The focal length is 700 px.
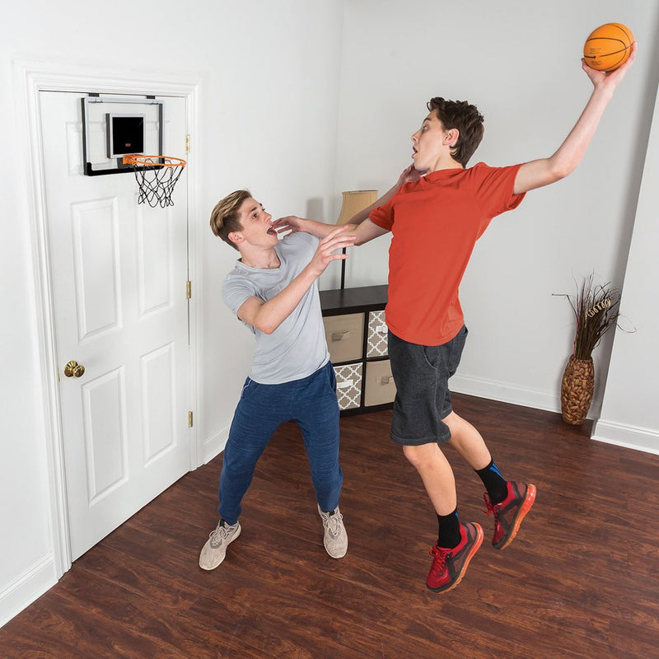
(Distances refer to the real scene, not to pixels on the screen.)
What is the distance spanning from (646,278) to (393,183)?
1776mm

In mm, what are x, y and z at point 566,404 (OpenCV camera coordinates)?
(1511, 481, 4477)

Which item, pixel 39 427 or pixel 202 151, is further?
pixel 202 151

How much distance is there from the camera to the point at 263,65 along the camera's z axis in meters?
3.85

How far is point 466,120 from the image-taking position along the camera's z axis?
247cm

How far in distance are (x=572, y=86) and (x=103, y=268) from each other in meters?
3.00

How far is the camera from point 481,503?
3559 mm

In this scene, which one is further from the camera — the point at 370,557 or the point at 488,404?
the point at 488,404

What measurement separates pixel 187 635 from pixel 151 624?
154mm

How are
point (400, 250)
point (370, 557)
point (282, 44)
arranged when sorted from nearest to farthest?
1. point (400, 250)
2. point (370, 557)
3. point (282, 44)

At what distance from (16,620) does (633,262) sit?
3583mm

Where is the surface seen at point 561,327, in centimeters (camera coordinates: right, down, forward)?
(152, -1, 461)

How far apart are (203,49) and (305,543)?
2.35 metres

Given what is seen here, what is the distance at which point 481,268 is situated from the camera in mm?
4742

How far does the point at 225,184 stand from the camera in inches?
144

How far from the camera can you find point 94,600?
2.81m

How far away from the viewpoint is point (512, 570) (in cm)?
308

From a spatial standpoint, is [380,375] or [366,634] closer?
[366,634]

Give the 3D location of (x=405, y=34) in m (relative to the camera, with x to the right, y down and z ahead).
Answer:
(0.50, -1.94, 4.61)

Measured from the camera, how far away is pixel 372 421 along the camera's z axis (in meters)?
4.51

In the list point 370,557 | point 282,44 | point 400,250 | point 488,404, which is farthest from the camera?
point 488,404

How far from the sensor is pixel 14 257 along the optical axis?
2479 mm

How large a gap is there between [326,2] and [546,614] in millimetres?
3731
